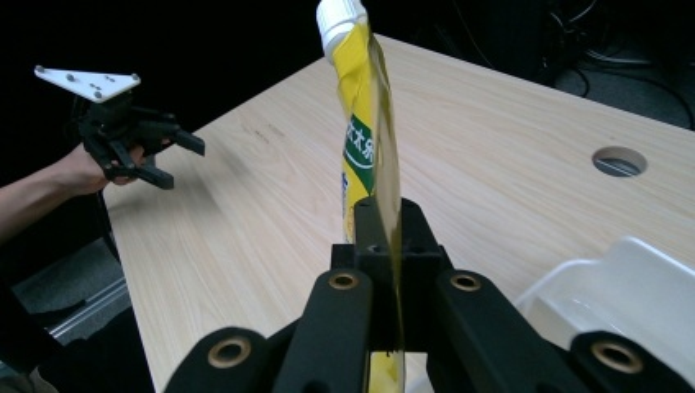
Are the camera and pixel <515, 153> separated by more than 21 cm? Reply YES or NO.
YES
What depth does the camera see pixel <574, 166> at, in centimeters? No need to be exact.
The camera is 39 cm from pixel <574, 166>.
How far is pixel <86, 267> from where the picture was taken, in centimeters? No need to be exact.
146 cm or so.
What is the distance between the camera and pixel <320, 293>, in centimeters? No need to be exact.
Its depth is about 7 cm.
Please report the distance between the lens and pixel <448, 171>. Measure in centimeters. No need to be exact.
About 44 cm from the camera.
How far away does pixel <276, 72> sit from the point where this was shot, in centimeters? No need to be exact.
Roughly 116 cm from the viewpoint.
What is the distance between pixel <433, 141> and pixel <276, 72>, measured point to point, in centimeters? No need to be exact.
My estimate is 83 cm.
